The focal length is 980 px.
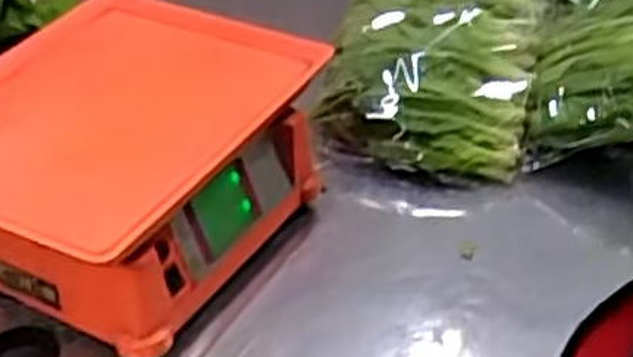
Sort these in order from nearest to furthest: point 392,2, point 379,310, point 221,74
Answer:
point 379,310
point 221,74
point 392,2

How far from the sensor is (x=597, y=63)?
2.695 feet

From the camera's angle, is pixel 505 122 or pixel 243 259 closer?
pixel 243 259

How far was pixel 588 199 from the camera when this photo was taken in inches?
32.37

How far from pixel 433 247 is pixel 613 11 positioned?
0.872 ft

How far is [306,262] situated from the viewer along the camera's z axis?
769 mm

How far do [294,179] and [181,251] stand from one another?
5.28 inches

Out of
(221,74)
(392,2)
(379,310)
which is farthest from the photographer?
(392,2)

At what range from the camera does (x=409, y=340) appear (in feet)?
2.29

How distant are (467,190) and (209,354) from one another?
0.881 ft

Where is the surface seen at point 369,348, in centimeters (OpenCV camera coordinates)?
(3.8, 12.1, 69.3)

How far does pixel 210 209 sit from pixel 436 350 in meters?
0.19

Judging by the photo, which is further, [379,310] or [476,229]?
[476,229]

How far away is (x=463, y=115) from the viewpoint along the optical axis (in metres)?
0.82

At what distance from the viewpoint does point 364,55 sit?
85.9cm

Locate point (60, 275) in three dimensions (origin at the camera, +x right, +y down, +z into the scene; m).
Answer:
(-0.175, 0.066, 0.670)

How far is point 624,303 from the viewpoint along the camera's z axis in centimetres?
38.2

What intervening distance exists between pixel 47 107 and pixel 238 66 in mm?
153

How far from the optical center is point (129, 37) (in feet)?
2.60

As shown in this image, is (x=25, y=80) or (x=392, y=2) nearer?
(x=25, y=80)

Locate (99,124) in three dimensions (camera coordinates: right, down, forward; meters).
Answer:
(-0.173, -0.043, 0.781)

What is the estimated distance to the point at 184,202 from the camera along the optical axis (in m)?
0.66

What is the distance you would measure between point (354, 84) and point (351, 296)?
20.6 cm
